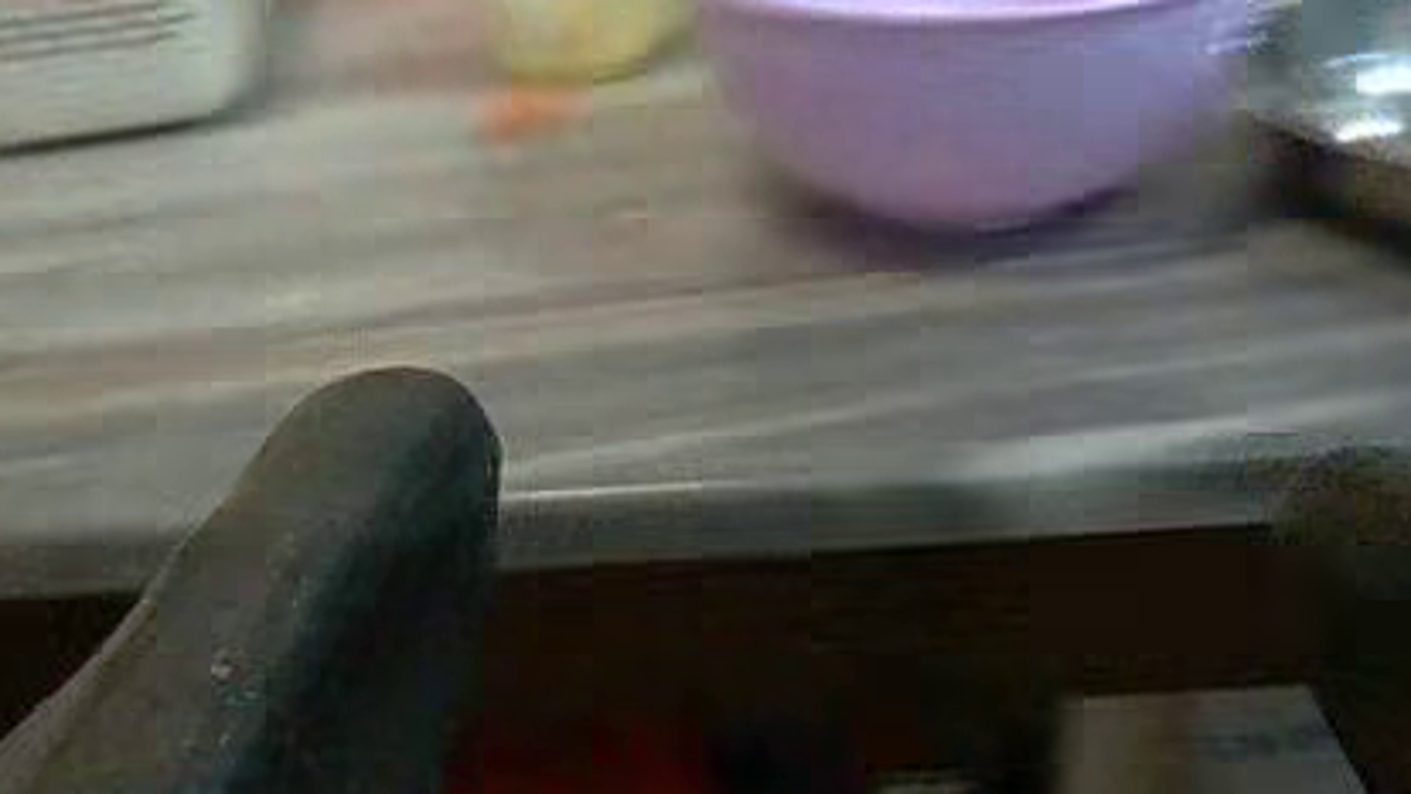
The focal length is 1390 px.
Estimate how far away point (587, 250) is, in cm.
34.3
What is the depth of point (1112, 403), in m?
0.270
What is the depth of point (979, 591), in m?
0.261
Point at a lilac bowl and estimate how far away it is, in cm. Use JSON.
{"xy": [1102, 32], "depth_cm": 27.1}
